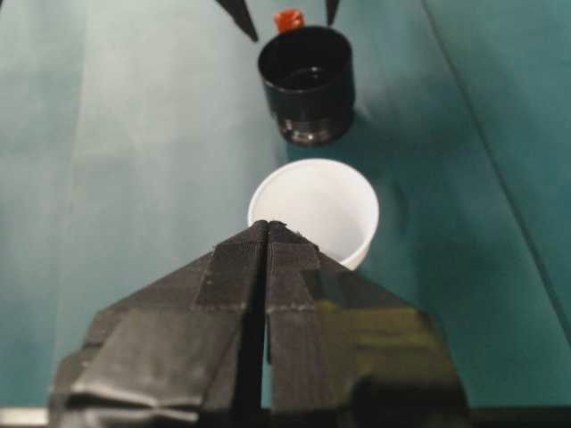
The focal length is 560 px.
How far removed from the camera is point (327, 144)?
1.491 feet

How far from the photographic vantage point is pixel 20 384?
0.381 m

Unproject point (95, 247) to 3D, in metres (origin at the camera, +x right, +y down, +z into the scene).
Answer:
(-0.158, 0.006, 0.437)

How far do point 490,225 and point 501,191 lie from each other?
0.032m

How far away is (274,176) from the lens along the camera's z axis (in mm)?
361

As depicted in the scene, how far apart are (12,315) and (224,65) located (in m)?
0.291

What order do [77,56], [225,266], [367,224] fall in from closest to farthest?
1. [225,266]
2. [367,224]
3. [77,56]

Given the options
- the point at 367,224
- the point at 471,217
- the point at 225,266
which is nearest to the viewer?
the point at 225,266

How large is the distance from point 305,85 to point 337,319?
0.429m

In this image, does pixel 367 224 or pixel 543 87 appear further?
pixel 543 87

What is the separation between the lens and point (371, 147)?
1.463 ft

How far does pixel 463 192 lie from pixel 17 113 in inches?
16.93

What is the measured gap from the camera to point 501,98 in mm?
452

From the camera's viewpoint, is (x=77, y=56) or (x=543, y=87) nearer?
(x=543, y=87)

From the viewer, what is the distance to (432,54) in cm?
49.3

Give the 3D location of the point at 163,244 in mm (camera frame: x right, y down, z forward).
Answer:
(-102, 3, 427)

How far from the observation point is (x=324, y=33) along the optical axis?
44.2 centimetres

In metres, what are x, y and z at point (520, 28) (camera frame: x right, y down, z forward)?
(0.200, -0.191, 0.495)

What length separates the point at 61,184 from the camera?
1.579ft

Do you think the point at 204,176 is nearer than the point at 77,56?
Yes

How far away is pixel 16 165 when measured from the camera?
50.4 cm

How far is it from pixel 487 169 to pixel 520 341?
0.137 m

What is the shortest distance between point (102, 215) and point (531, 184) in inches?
13.13
